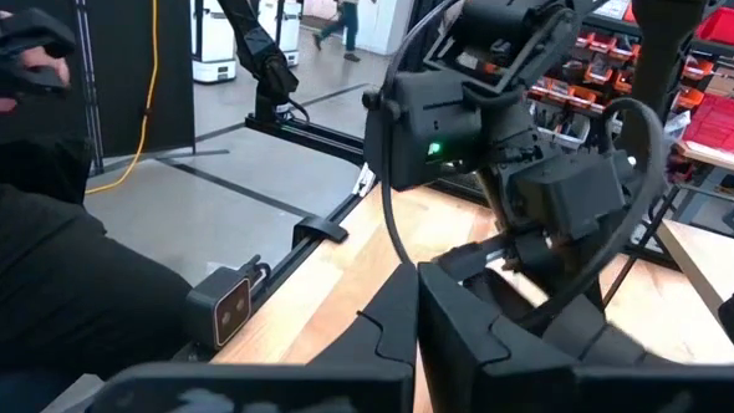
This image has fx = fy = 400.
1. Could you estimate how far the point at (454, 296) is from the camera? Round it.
The point at (454, 296) sits about 8 centimetres away.
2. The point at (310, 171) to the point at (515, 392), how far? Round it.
They're about 235 centimetres apart.
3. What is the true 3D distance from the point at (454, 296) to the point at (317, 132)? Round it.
Approximately 65 centimetres.
